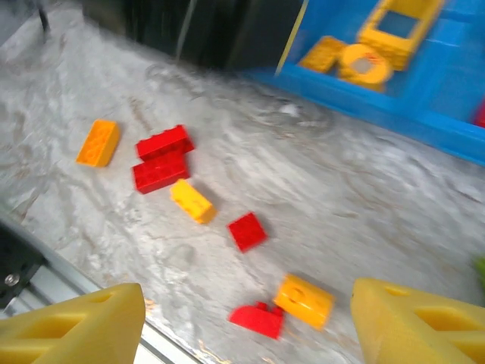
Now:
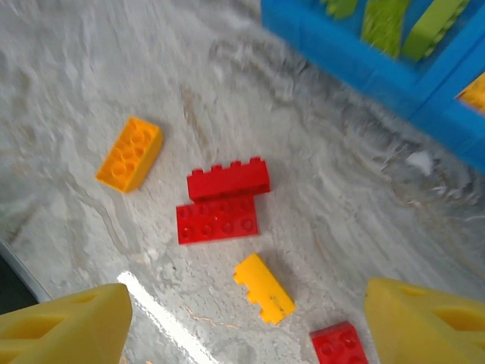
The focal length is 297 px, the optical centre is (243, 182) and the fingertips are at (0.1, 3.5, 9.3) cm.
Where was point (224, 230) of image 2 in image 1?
[164, 173]
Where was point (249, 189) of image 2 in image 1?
[177, 145]
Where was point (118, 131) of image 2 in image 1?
[88, 132]
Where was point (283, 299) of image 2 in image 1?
[203, 202]
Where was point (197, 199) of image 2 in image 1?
[144, 158]
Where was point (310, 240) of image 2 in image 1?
[224, 172]
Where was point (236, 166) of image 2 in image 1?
[166, 131]
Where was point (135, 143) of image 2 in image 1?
[100, 135]
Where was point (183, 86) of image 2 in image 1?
[130, 98]
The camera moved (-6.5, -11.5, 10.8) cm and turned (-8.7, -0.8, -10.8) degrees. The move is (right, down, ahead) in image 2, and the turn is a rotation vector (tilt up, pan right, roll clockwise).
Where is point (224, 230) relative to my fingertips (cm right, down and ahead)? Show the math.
Match in image 1: (164, 173)
Lens distortion: small
With the camera's turn undone = (164, 173) rotated by (8.7, 0.8, 10.8) degrees = (174, 113)
Parallax in y = 113 - 230 = -117 px
Pixels from centre = 113 - 182 = -69 px
Depth = (focal length * move down - pixels from centre * move ahead) / parallax = (297 * (-11.5) - (-69) * 10.8) / (-117) = (-3415.5 - (-745.2)) / (-117) = -2670.3 / (-117) = 22.8 cm
Right of the camera = (x - centre x) * depth / focal length = (224 - 243) * 22.8 / 297 = -1.5 cm
Down from the camera = (y - centre y) * depth / focal length = (230 - 182) * 22.8 / 297 = 3.7 cm
Offset = (right, down, depth) - fingertips = (-1.5, 3.7, 22.8) - (0.1, 3.5, 9.3) = (-1.6, 0.2, 13.5) cm
Between the fingers? no
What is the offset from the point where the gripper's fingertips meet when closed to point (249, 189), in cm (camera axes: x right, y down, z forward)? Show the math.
Match in image 1: (177, 145)
Lens distortion: small
With the camera's turn undone = (177, 145) rotated by (8.7, 0.8, 10.8) degrees = (192, 87)
Parallax in y = 87 - 189 = -102 px
Pixels from centre = 87 - 182 = -95 px
Depth = (focal length * move down - pixels from centre * move ahead) / parallax = (297 * (-11.5) - (-95) * 10.8) / (-102) = (-3415.5 - (-1026)) / (-102) = -2389.5 / (-102) = 23.4 cm
Right of the camera = (x - centre x) * depth / focal length = (249 - 243) * 23.4 / 297 = 0.5 cm
Down from the camera = (y - centre y) * depth / focal length = (189 - 182) * 23.4 / 297 = 0.6 cm
Offset = (right, down, depth) - fingertips = (0.5, 0.6, 23.4) - (0.1, 3.5, 9.3) = (0.4, -2.9, 14.1) cm
Between the fingers? no
